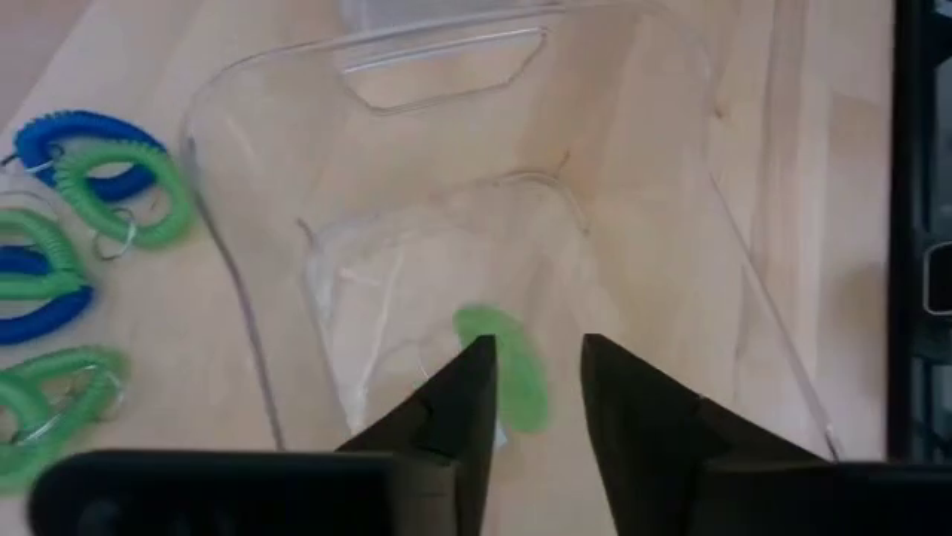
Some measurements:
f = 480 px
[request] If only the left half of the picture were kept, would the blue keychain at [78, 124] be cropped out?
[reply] No.
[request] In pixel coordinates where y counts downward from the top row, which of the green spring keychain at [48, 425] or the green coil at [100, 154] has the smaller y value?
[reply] The green coil.
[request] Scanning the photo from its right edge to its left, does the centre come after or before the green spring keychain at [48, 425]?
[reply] Before.
